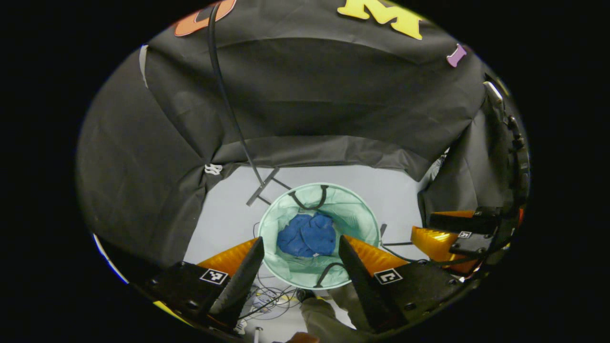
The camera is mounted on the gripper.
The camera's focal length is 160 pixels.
* **d_depth(the surface at [325, 173], the blue garment at [306, 234]):** 0.38 m.
* **d_depth(the surface at [306, 118], the surface at [281, 210]):** 0.15 m.
* **depth to the surface at [373, 112]:** 0.58 m.
* **the surface at [306, 118] distance from the blue garment at [306, 234]:** 0.56 m.
